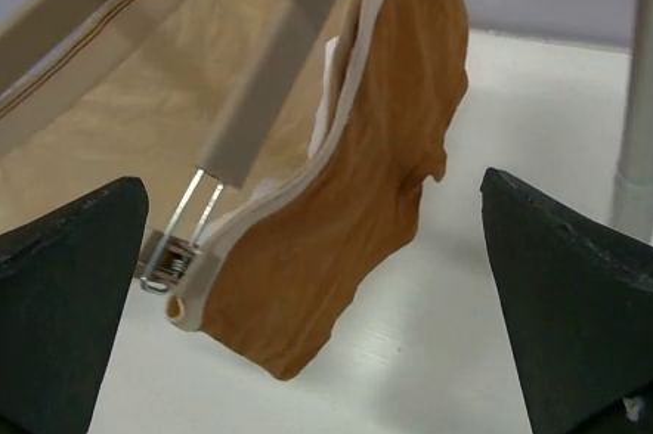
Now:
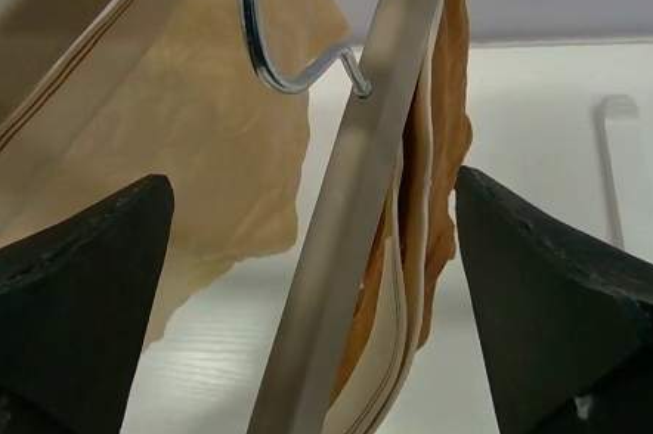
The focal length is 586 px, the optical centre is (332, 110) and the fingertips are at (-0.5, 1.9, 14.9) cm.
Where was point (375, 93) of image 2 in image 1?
out of view
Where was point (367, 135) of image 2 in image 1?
[295, 1]
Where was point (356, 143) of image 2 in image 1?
[285, 5]
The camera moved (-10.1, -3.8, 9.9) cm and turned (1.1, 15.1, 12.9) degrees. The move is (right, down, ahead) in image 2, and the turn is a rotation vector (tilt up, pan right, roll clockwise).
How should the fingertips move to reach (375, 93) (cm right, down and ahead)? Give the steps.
In image 1: out of view, so can't triangulate
Estimated depth ≈ 15.0 cm
Right of the camera = (x − centre x) × depth / focal length = (375 − 332) × 15.0 / 586 = 1.1 cm
Down from the camera = (y − centre y) × depth / focal length = (93 − 110) × 15.0 / 586 = -0.4 cm
Offset = (right, down, depth) − fingertips = (1.1, -0.4, 15.0) − (-0.5, 1.9, 14.9) = (1.6, -2.3, 0.1) cm
Would closing now pinch that exact spot? no
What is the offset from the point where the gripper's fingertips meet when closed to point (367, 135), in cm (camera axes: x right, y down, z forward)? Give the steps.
In image 1: (295, 1)
Lens distortion: small
With the camera's turn undone = (295, 1) rotated by (-1.1, -15.1, -12.9) degrees = (111, 36)
Parallax in x = 111 − 367 = -256 px
Pixels from centre = 111 − 332 = -221 px
Depth = (focal length × move right − pixels from centre × move ahead) / parallax = (586 × (-10.1) − (-221) × 9.9) / (-256) = (-5918.6 − (-2187.9)) / (-256) = -3730.7 / (-256) = 14.6 cm
Right of the camera = (x − centre x) × depth / focal length = (367 − 332) × 14.6 / 586 = 0.9 cm
Down from the camera = (y − centre y) × depth / focal length = (135 − 110) × 14.6 / 586 = 0.6 cm
Offset = (right, down, depth) − fingertips = (0.9, 0.6, 14.6) − (-0.5, 1.9, 14.9) = (1.4, -1.3, -0.3) cm
Would closing now pinch that exact spot? maybe
